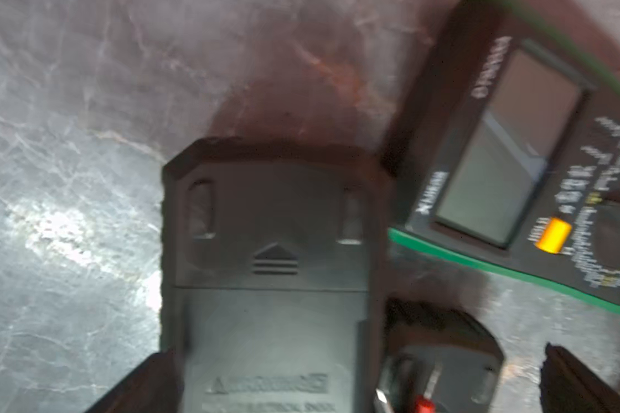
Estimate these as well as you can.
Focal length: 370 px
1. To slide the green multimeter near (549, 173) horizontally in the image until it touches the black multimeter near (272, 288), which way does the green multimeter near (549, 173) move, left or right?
left
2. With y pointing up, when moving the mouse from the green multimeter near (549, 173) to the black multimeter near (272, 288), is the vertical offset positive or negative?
negative
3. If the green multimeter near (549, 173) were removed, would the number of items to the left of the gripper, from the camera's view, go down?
no
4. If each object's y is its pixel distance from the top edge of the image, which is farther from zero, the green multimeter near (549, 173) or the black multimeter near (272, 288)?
the black multimeter
